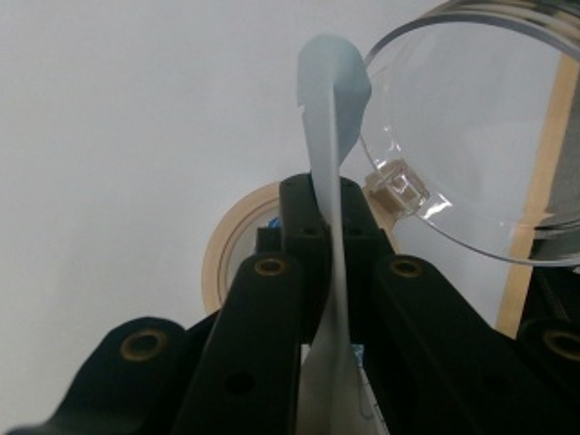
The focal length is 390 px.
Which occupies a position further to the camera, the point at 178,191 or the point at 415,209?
the point at 178,191

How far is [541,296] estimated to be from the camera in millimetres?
340

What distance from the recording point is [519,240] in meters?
0.12

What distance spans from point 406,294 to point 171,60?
0.23 meters

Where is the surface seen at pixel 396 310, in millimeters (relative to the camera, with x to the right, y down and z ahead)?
(18, 16, 68)

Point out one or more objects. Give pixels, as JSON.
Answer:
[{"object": "transparent round cup", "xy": [522, 136]}, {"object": "thin pale-blue sachet", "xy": [332, 164]}]

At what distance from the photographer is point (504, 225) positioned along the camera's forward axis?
0.13m

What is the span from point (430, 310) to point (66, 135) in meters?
0.25

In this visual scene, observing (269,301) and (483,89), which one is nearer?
(269,301)

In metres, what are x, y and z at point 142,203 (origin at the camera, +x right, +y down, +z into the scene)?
(-0.091, -0.008, 0.242)

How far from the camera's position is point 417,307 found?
6.7cm

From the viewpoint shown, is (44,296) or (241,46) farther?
(241,46)

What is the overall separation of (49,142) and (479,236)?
0.24 m

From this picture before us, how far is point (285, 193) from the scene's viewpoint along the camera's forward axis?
0.12 meters

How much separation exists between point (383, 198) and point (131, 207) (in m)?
0.16

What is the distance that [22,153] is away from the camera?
0.24m

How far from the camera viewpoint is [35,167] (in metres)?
0.24

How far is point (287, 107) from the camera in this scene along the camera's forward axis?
25.6 cm
